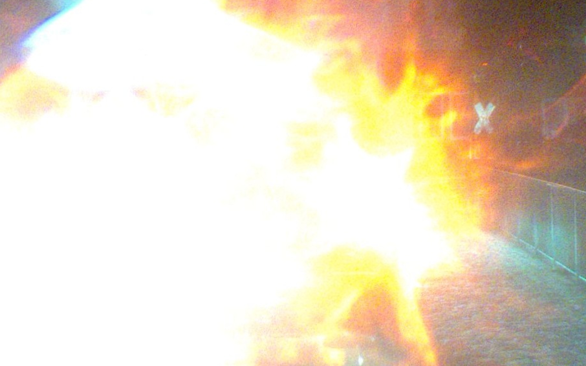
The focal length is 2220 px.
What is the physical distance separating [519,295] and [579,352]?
227 inches

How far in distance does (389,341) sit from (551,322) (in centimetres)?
437

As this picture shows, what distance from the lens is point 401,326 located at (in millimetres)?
13266

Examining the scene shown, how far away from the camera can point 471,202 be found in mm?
50160

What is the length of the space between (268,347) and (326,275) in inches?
21.7

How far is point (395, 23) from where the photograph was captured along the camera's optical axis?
2862 inches

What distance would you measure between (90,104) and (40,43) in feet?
44.4

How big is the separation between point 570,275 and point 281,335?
9349mm

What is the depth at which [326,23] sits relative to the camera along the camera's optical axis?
7325 centimetres

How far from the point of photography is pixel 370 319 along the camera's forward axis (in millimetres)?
13249

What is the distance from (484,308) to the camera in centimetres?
1897

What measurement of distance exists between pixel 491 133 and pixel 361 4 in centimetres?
2342

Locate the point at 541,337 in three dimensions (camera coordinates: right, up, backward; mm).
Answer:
(1800, -1116, -16081)

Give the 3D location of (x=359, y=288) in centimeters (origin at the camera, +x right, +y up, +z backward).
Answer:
(40, -63, -1332)

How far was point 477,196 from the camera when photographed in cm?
5017

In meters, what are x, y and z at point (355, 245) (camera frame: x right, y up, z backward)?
(0.38, -0.37, -13.33)

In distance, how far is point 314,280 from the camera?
13.2 m

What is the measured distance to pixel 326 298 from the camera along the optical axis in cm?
1322
